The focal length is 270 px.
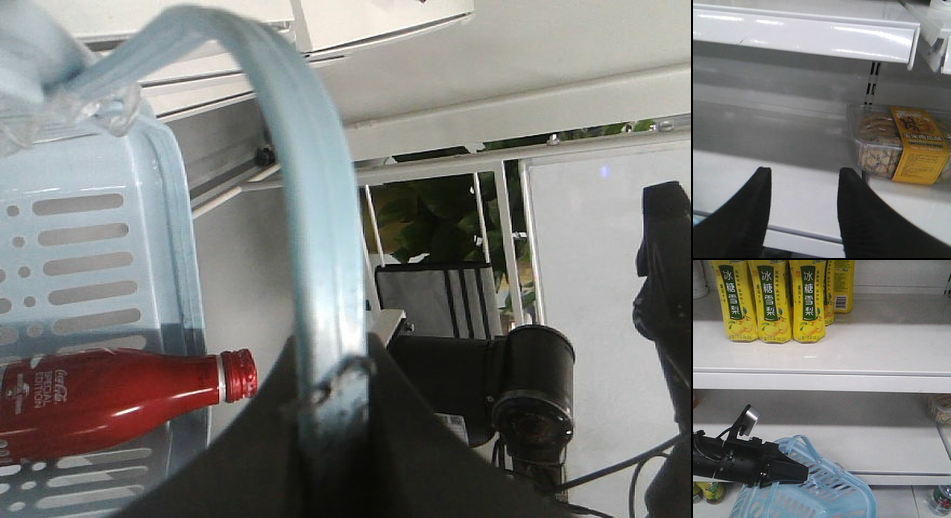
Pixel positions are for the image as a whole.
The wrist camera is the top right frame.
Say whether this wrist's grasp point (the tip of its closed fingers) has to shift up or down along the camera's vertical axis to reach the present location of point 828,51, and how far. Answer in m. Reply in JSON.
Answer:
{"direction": "up", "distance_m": 0.097}

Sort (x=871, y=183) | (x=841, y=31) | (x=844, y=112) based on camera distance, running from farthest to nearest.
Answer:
(x=844, y=112) → (x=871, y=183) → (x=841, y=31)

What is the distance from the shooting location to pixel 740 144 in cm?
56.4

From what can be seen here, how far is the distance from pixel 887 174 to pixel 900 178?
22mm

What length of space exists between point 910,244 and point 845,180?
0.143 ft

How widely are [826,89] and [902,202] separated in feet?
1.035

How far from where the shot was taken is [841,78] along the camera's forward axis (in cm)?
63.0

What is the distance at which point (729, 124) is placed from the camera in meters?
0.629

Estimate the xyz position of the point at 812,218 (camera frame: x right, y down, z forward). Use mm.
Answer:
(-15, 139, 417)

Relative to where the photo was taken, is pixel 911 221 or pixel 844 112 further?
pixel 844 112

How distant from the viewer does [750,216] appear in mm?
80

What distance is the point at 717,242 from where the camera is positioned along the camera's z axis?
63mm

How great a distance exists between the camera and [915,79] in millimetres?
606

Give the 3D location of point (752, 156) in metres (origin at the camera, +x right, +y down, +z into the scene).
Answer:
(-0.141, 0.055, 0.535)

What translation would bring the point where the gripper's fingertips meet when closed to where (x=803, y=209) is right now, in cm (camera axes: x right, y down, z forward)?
(-2.3, 10.4, 30.9)

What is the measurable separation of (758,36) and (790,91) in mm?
423

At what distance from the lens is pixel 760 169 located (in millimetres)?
110

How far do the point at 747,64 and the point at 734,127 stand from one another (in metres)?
0.161

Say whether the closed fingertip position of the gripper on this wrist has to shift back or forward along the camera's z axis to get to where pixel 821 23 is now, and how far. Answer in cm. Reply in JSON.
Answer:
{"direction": "forward", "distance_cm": 11.5}

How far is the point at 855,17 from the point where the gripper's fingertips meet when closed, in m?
0.178

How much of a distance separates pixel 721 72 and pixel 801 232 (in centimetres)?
46.7

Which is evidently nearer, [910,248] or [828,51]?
[910,248]

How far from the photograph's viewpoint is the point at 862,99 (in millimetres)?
648

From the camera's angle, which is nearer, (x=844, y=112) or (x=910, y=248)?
(x=910, y=248)

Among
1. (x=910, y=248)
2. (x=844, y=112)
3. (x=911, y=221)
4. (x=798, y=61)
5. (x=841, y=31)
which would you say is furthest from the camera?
(x=844, y=112)

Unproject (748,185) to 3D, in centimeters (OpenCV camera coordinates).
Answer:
(-2.7, 2.1, 9.7)

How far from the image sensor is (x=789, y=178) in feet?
1.601
